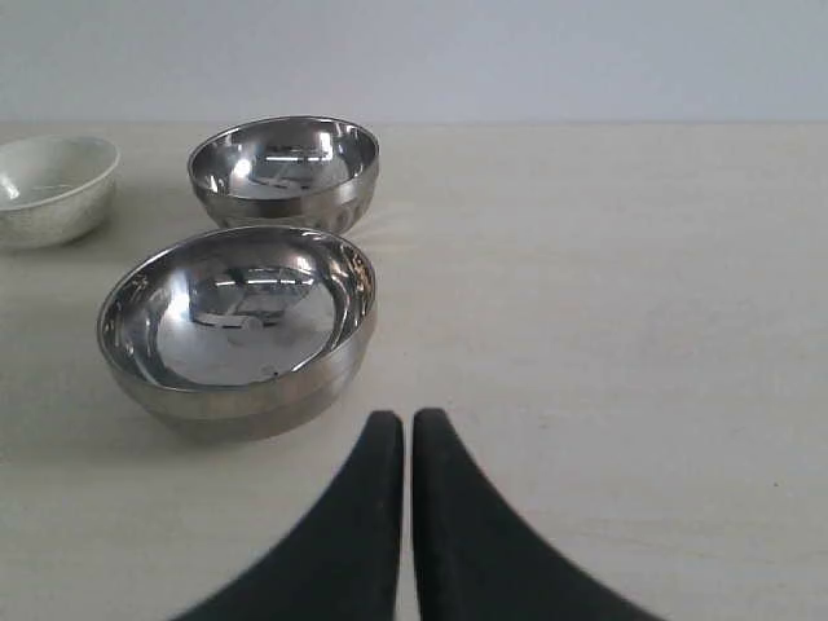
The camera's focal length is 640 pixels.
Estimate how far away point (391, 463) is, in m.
0.10
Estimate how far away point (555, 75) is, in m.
0.63
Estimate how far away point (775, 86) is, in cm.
62.2
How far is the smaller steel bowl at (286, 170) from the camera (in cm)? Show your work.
Actual size ≈ 13.3 cm
Edge pixels: (187, 166), (377, 178)
Size in pixels = √((377 - 187)² + (178 - 166)²) = 190 px
Distance = focal length · actual size / size in pixels = 640 · 13.3 / 190 = 44.8 cm
